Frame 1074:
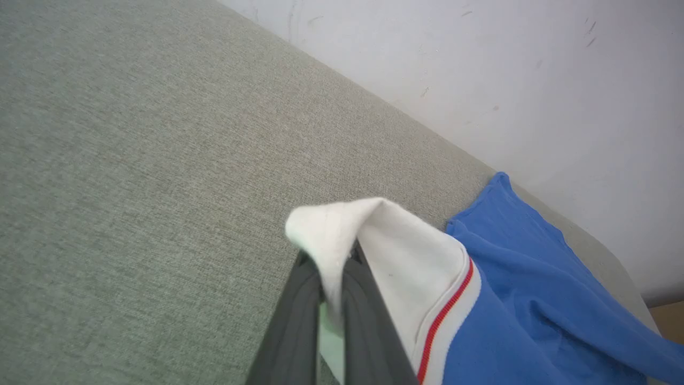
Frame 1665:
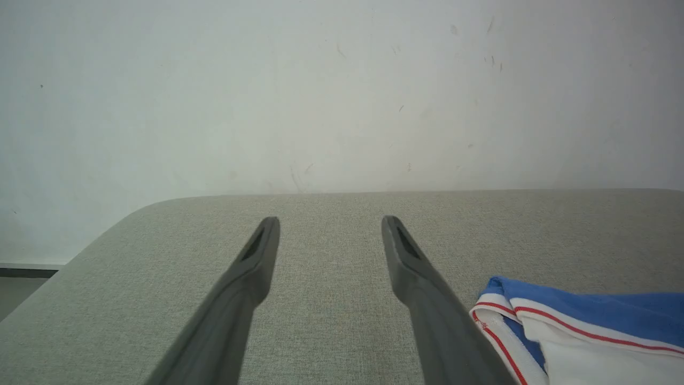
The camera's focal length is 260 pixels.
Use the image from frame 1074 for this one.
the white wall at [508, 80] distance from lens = 442 mm
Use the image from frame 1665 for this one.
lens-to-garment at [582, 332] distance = 198 mm
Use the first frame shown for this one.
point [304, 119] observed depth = 245 mm
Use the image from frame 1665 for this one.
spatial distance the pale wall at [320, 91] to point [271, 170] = 213 mm
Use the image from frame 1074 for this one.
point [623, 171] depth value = 512 mm
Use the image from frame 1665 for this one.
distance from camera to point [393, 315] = 239 mm
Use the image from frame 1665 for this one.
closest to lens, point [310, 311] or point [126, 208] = point [310, 311]
